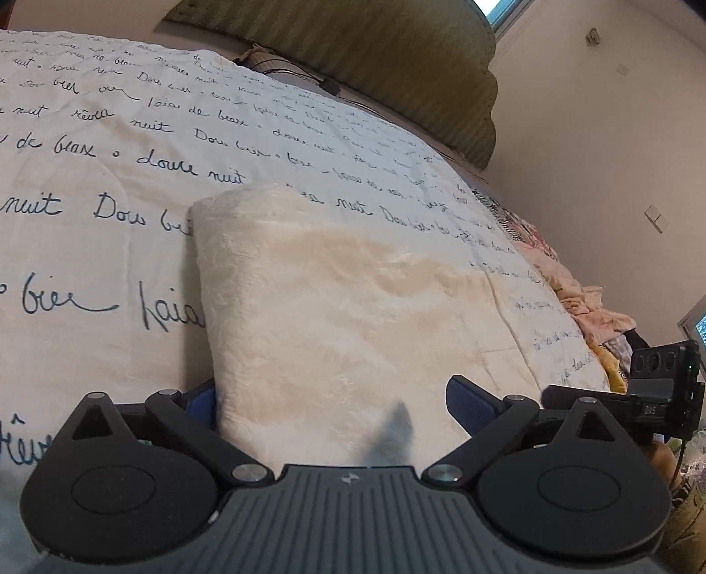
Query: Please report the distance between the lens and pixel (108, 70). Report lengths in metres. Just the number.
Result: 0.251
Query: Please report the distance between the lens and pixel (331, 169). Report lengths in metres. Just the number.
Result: 0.368
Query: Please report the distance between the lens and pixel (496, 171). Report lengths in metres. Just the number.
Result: 2.212
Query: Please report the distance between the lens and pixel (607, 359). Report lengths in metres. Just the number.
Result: 0.691
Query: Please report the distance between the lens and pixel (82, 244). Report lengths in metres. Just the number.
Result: 0.127
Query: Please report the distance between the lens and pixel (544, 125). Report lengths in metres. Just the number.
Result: 1.865
